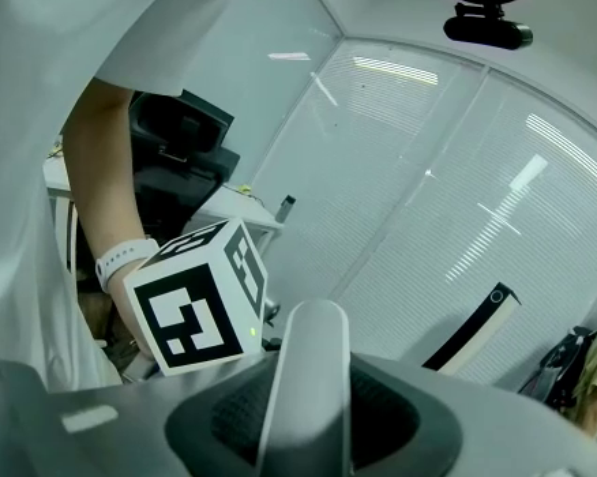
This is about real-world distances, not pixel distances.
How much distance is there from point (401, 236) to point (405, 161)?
0.427 m

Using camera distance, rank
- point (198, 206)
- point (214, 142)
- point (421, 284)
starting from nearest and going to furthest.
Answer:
point (214, 142)
point (198, 206)
point (421, 284)

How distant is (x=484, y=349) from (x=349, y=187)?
1.160m

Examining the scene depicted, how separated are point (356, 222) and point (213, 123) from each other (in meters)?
0.877

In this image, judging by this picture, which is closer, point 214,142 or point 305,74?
point 214,142

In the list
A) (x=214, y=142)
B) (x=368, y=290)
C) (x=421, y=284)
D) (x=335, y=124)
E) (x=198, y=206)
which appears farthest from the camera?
(x=335, y=124)

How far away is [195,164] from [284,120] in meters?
1.055

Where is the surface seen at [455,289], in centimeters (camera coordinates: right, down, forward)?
(79.4, 25.1, 85.7)

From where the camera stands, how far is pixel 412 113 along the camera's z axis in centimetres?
101.8

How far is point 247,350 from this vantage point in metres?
0.102

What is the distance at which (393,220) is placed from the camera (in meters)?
1.059

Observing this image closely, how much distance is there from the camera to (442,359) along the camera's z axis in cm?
61.4

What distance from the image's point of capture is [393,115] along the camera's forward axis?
42.43 inches

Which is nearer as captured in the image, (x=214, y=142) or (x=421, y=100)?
(x=214, y=142)

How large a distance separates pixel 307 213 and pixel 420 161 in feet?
2.434

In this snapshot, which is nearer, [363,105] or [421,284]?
[421,284]

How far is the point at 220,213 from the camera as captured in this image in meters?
1.022

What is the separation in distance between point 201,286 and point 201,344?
0.033 metres

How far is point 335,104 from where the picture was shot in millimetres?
1273

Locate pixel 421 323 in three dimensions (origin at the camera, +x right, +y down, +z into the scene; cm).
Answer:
(65.0, 44.8, 92.8)

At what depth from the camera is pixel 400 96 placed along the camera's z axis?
1.056 m

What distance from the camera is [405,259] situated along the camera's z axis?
1.012 metres

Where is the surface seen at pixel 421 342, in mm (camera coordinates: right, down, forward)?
(656, 555, 912)
